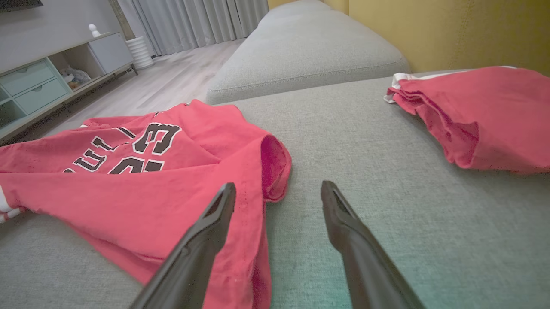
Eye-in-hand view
> In terms of distance to the camera, which is greater: the surface at (194, 30) or the garment near (128, 193)? Return JSON.
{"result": "surface at (194, 30)"}
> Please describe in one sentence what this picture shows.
Two red pieces of fabric, which appear to be clothing, lie on a grey upholstered sofa in front of a two-fingered gripper, with a cabinet and grey curtains in the background.
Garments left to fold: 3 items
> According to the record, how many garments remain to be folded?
3 items
> How much further from the lens than the surface at (443, 159) is the surface at (278, 134) in meters? Return JSON.
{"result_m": 0.069}
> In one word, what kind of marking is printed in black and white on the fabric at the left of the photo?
Lettering
> How far back from the lens is the surface at (200, 18) in meters? Return JSON.
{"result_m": 3.076}
> Give me the depth of the surface at (237, 71). Answer in meters. Return JSON.
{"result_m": 0.596}
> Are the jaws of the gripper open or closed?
They are open.
